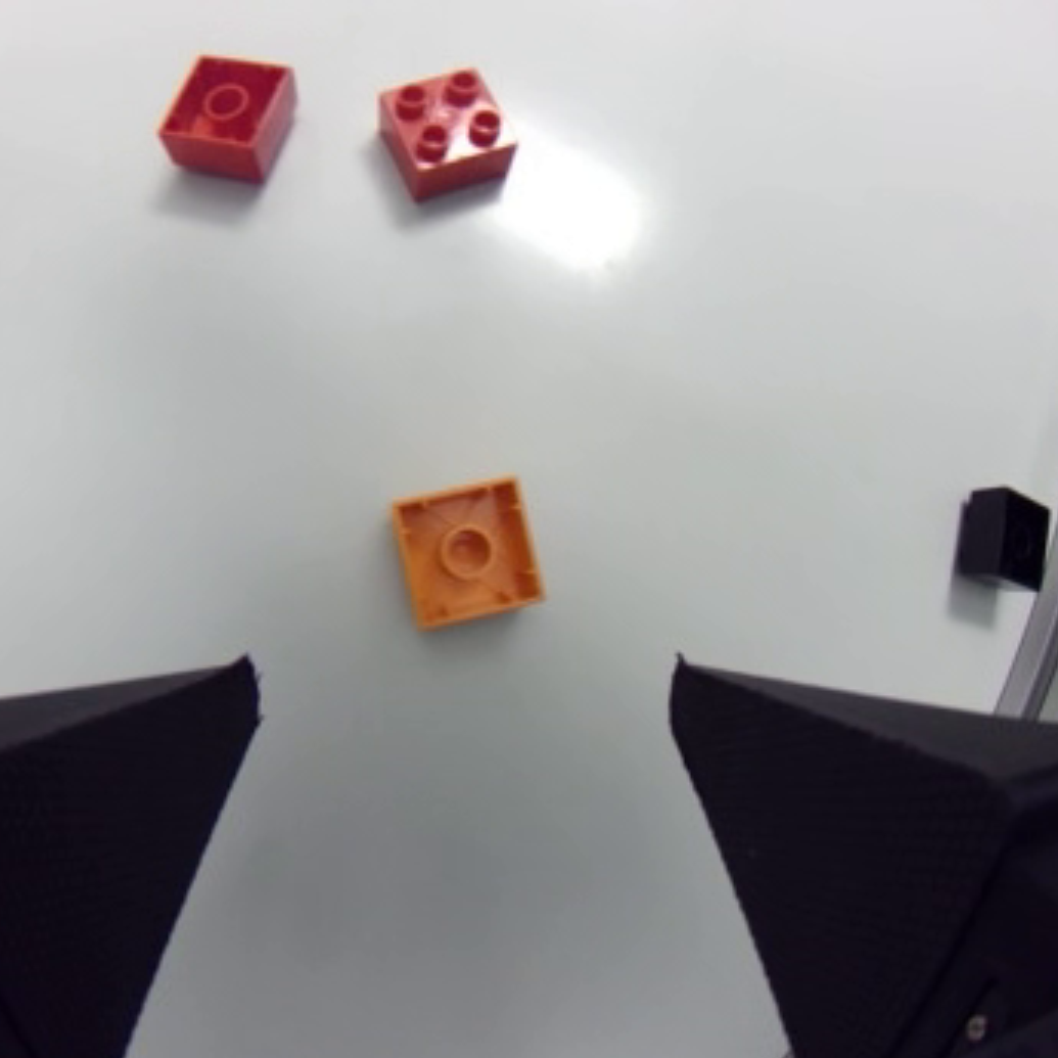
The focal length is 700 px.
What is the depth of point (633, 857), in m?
0.19
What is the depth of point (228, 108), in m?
0.18
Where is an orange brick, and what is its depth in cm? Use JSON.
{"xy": [461, 525], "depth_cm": 16.8}
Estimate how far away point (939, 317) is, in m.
0.21
